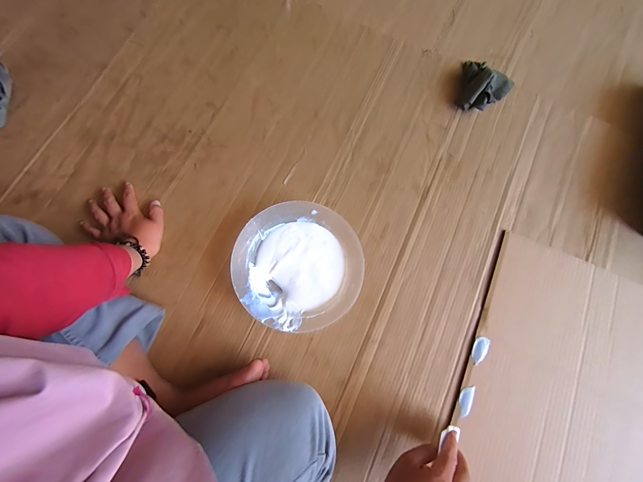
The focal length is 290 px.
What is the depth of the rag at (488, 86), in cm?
59.9
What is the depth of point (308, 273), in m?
0.478
